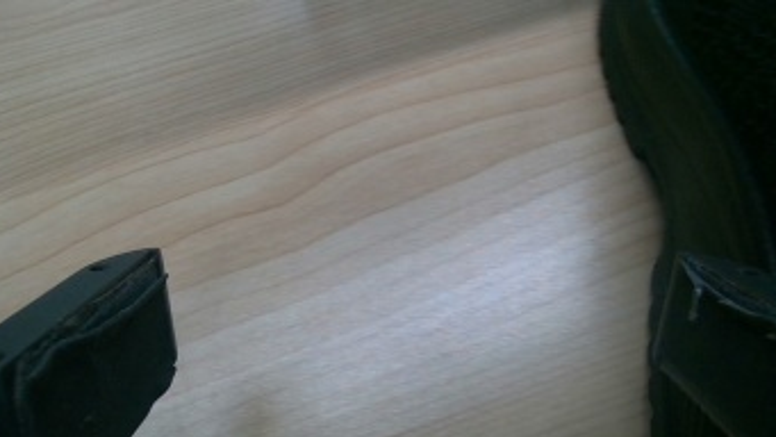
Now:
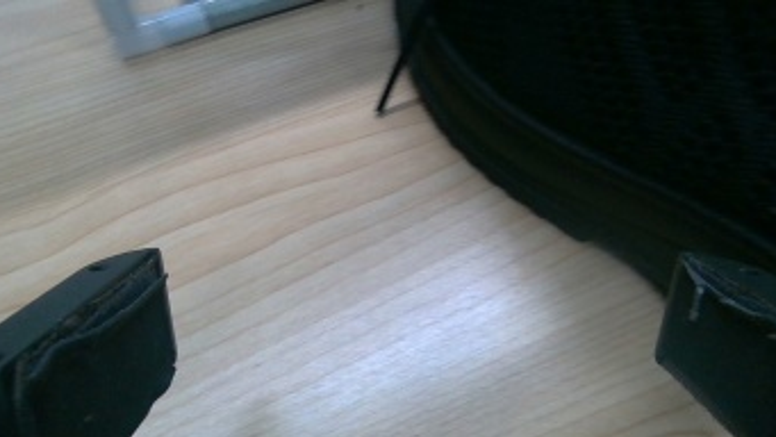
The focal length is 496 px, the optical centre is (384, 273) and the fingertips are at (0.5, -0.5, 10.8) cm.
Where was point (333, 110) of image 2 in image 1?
[529, 41]
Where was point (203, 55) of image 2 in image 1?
out of view
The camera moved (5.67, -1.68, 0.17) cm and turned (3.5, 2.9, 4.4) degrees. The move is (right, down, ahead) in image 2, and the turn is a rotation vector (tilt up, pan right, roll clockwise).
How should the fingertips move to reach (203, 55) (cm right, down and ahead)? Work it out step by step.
Same point in image 1: out of view, so can't triangulate
Estimated depth ≈ 19.0 cm
Right of the camera = (x − centre x) × depth ÷ focal length = (203 − 384) × 19.0 ÷ 496 = -6.9 cm
Down from the camera = (y − centre y) × depth ÷ focal length = (55 − 273) × 19.0 ÷ 496 = -8.4 cm
Offset = (right, down, depth) − fingertips = (-6.9, -8.4, 19.0) − (0.5, -0.5, 10.8) = (-7.4, -7.9, 8.2) cm
Between the fingers? no
